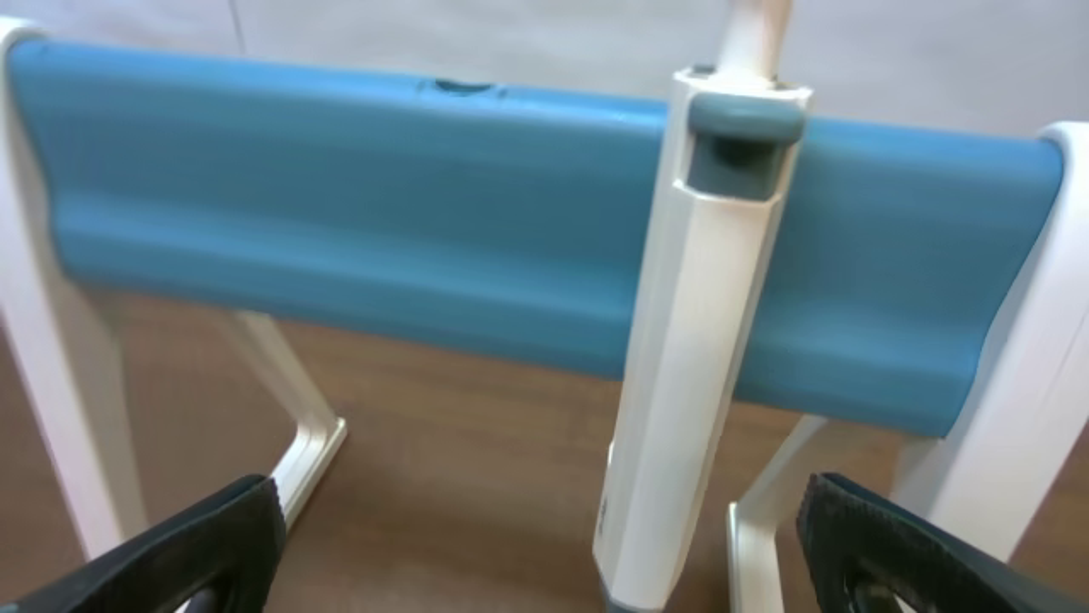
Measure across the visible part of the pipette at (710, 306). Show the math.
True size ≈ 2.5 cm
Edge pixels: (637, 293), (755, 314)
Apparent size = √((755 − 637)² + (314 − 293)²) = 120 px
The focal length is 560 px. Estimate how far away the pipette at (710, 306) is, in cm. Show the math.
Depth = focal length × true size / apparent size = 560 × 2.5 / 120 = 11.7 cm
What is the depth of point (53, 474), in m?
0.367
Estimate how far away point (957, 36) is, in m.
0.340
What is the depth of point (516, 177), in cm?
14.3
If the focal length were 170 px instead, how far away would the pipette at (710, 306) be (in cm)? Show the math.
Depth = focal length × true size / apparent size = 170 × 2.5 / 120 = 3.5 cm
